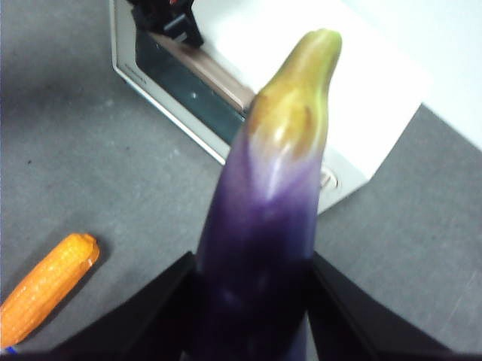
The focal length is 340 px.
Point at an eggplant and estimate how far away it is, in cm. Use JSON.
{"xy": [267, 226], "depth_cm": 8.7}
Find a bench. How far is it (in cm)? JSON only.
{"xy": [83, 173], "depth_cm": 45.4}
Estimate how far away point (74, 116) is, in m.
0.482
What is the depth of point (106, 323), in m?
0.076
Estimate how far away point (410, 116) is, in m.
0.393
